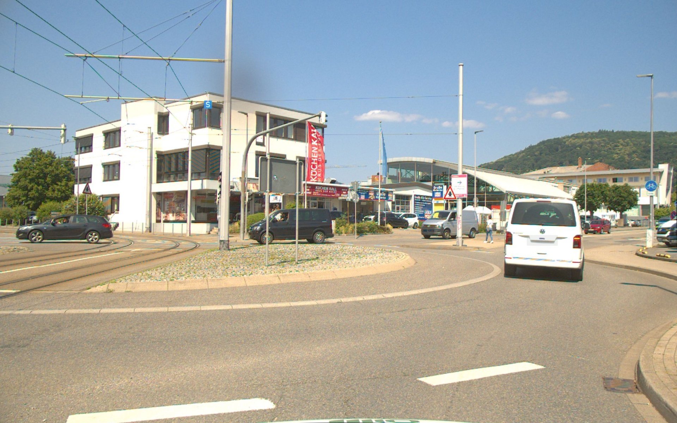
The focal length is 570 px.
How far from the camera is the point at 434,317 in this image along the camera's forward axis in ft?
28.2

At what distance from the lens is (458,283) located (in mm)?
12390

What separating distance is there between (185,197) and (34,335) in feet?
147

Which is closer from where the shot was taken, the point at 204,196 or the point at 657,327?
the point at 657,327

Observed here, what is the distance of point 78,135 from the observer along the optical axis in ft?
227

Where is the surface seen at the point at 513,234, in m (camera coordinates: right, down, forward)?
(4.18, 0.62, 14.04)

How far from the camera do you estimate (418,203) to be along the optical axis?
6979cm

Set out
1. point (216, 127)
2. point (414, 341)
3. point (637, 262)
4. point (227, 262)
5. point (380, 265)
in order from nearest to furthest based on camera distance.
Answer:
point (414, 341) < point (380, 265) < point (227, 262) < point (637, 262) < point (216, 127)

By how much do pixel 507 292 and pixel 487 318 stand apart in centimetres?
300

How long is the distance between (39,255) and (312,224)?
1497 cm

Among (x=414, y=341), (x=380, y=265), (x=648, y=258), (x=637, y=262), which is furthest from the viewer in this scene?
(x=648, y=258)

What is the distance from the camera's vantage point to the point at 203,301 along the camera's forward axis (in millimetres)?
9565

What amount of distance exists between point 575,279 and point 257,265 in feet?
25.9

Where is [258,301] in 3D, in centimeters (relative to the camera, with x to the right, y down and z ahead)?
(-146, 153, 978)

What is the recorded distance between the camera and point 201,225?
48.7 metres

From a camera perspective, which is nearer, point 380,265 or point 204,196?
point 380,265

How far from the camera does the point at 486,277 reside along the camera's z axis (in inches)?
538

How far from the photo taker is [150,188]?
5244 centimetres

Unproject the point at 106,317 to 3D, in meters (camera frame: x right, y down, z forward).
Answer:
(-3.48, 1.53, 8.35)

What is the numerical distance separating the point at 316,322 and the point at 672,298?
7.39 metres

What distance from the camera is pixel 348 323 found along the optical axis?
26.3ft

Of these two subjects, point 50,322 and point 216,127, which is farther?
point 216,127

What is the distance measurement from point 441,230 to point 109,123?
4240cm
